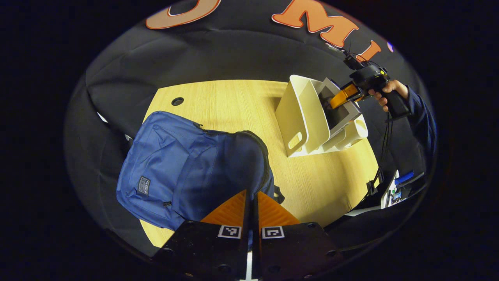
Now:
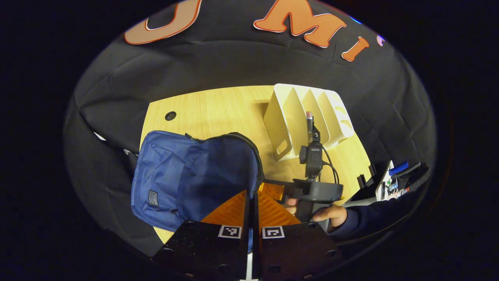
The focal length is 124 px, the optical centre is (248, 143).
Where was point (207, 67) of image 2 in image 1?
[222, 56]
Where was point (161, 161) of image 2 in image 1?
[161, 146]
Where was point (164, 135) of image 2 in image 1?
[169, 118]
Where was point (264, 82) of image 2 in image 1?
[277, 77]
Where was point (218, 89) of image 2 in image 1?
[230, 80]
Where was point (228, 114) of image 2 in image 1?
[239, 105]
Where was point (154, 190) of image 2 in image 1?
[146, 177]
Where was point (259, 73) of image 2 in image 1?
[274, 68]
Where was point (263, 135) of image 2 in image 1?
[274, 129]
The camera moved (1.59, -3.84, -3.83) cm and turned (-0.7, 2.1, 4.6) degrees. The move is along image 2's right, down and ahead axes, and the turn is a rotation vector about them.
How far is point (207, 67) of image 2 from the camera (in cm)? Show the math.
Same point in image 1: (222, 56)
Lens distortion: too large to triangulate
Estimated depth ≈ 41.9 cm
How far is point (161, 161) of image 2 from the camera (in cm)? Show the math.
Same point in image 1: (161, 146)
Lens distortion: too large to triangulate
Estimated depth ≈ 26.8 cm
